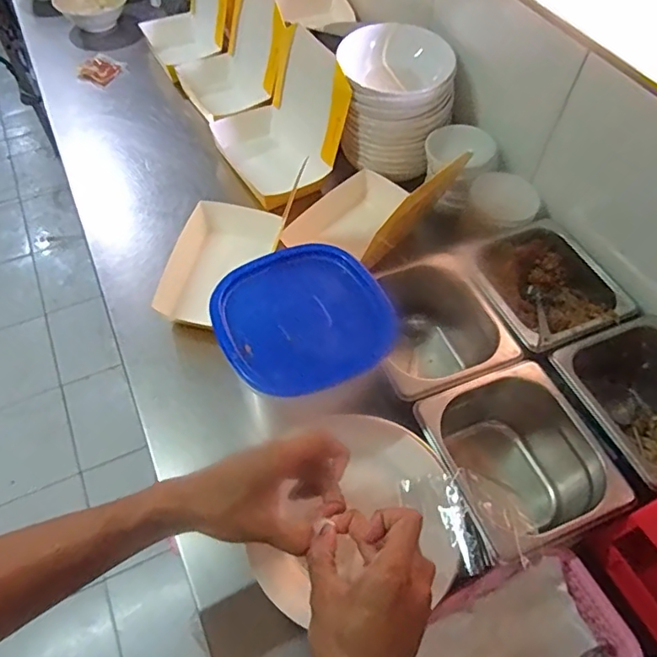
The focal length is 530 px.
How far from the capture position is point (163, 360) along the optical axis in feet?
2.30

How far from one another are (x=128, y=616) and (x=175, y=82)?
1.18 meters

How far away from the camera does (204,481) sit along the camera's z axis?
1.345ft

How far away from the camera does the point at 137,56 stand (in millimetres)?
1087

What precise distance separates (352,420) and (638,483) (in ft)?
0.95

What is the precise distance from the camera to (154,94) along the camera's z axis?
3.307 feet

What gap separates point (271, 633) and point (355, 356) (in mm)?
287

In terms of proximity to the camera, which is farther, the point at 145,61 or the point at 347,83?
the point at 145,61

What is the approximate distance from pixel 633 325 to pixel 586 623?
0.33m

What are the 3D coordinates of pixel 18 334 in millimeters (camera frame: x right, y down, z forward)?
(-990, 19, 1655)

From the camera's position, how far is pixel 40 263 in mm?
1810

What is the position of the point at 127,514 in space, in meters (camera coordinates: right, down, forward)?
(-0.152, 0.141, 0.398)

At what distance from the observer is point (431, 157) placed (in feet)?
2.60

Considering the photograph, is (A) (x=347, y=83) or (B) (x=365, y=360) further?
(A) (x=347, y=83)

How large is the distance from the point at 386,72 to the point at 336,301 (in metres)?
0.49

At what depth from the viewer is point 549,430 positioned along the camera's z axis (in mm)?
641

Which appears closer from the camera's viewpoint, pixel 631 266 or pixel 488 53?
pixel 631 266

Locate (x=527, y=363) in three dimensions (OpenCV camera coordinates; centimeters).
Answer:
(22.2, 3.8, 60.8)

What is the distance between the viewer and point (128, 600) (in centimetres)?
125.8

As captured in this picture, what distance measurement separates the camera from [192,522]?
0.40m

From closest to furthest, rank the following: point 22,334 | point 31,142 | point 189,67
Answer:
1. point 189,67
2. point 22,334
3. point 31,142

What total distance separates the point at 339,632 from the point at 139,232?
2.188ft

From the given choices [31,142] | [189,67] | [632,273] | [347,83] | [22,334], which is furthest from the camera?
[31,142]
